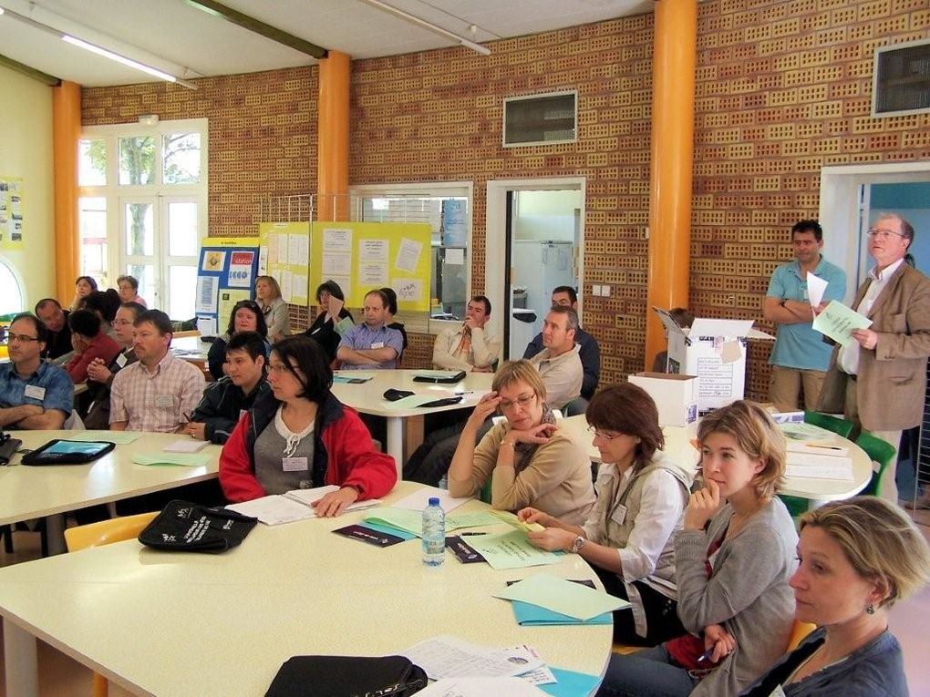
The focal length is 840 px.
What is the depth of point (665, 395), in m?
4.156
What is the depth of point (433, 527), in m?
2.373
